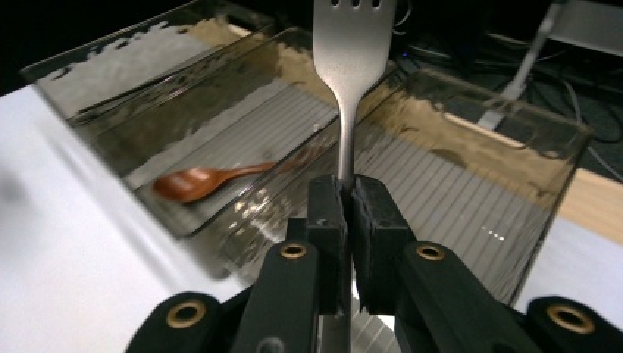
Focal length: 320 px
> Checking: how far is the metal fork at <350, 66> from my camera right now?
About 8.7 cm.
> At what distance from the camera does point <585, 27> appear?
About 111.5 cm.
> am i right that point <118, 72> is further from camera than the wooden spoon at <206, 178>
Yes.
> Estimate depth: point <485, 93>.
About 28.2 cm.
